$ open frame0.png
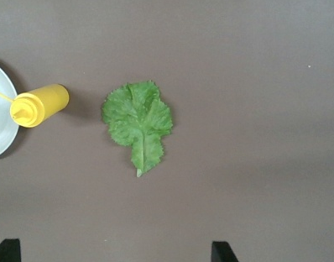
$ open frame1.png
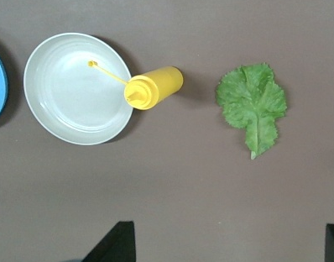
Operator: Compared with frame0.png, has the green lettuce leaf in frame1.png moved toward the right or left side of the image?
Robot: right
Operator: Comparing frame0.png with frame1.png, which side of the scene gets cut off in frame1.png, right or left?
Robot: right
